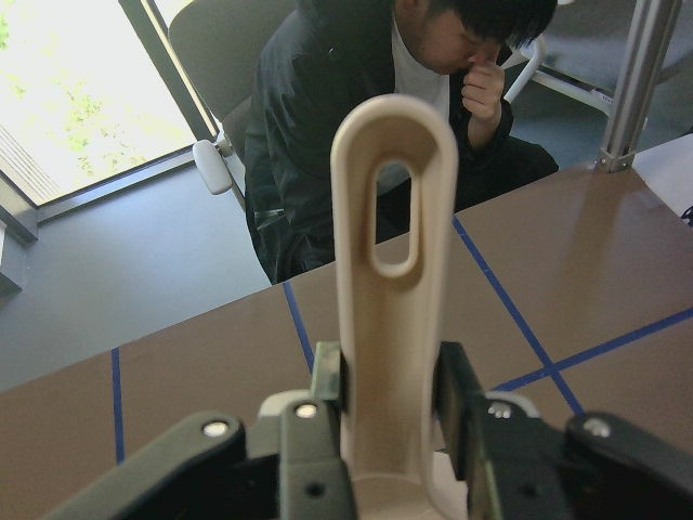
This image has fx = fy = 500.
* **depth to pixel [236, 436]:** 0.10 meters
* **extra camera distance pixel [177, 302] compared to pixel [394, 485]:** 1.61 meters
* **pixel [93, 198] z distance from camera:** 2.27 meters
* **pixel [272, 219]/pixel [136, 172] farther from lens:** pixel [136, 172]
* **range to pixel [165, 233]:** 2.03 meters
